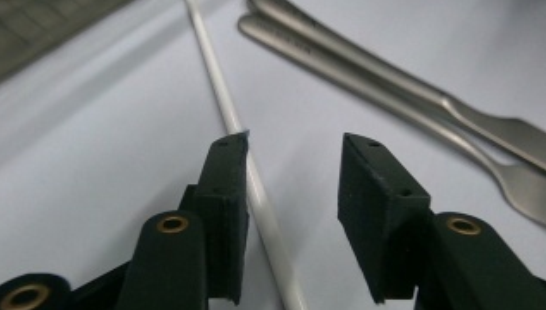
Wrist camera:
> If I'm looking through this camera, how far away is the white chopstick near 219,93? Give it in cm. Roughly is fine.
Approximately 16 cm.
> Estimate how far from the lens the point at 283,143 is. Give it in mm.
Around 150 mm.
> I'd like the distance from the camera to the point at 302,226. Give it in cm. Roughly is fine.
Close to 13 cm.
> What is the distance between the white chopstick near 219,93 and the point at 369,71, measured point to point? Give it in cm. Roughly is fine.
About 7 cm apart.
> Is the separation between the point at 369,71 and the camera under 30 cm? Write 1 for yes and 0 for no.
1
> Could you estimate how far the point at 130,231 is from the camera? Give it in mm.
Depth: 125 mm.
